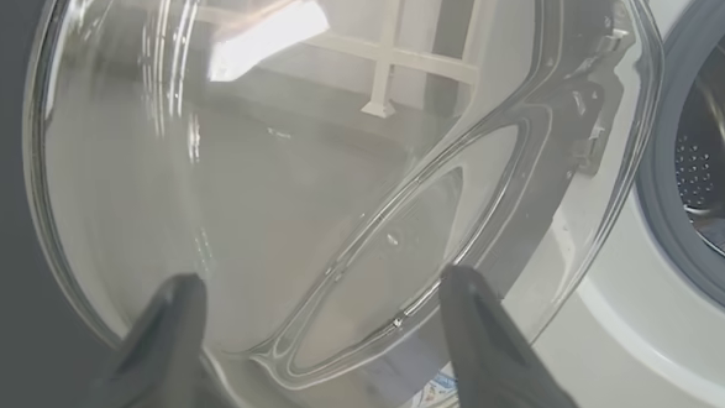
### Depth-wise, how much farther is the point at 502,72 than the point at 79,21? In centimeters, please. Format: JSON
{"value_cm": 10.1}

### So how far away from us is the point at 467,27 in this picture? In centimeters, please. Format: JSON
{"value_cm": 25.0}

### What's the difference between how far the point at 540,46 is and how far the point at 64,167 is from the camera? In centimeters, please. Format: JSON
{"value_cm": 10.1}

### What depth does the camera see the point at 198,147 at? In centimeters, please. Format: JSON
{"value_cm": 19.2}

